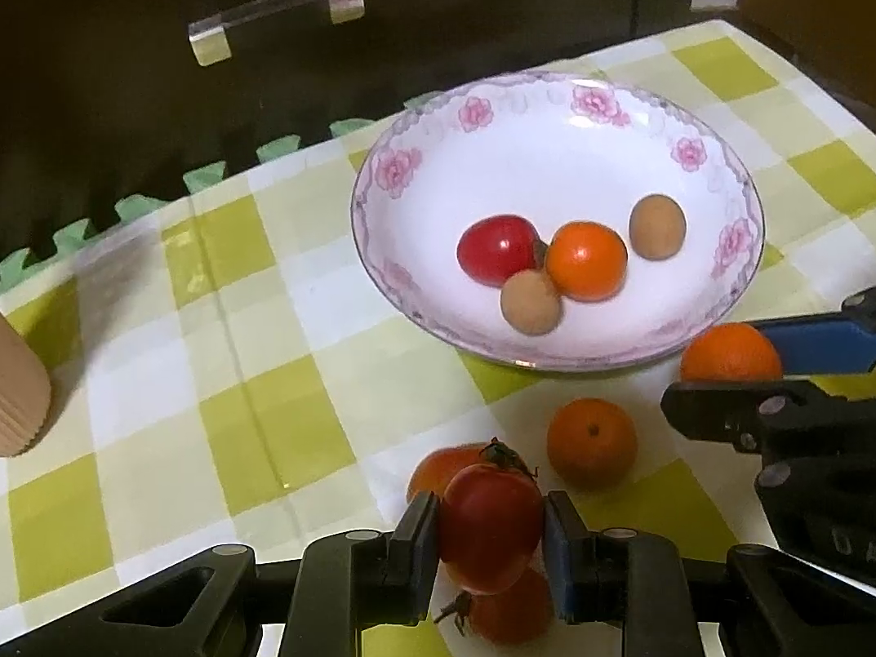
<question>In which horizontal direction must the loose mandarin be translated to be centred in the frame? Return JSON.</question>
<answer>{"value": "left"}</answer>
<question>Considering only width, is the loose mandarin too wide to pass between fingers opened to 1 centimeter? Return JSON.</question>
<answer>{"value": true}</answer>
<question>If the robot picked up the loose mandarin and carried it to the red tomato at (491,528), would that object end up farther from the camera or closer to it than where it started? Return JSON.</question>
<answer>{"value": "closer"}</answer>
